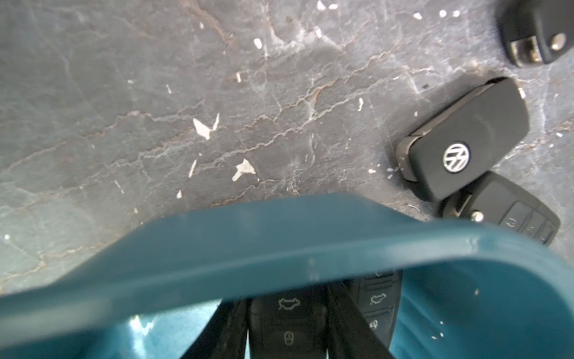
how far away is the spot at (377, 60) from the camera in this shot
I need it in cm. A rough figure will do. About 10 cm from the camera.
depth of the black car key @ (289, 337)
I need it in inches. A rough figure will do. About 3 in.
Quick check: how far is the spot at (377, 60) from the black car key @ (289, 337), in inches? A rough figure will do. It comes to 5 in.
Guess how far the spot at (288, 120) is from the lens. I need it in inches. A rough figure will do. The camera is 4 in from the spot at (288, 120).
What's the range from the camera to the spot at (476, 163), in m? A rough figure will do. I'd say 0.10 m.
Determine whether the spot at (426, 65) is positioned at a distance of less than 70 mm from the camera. no
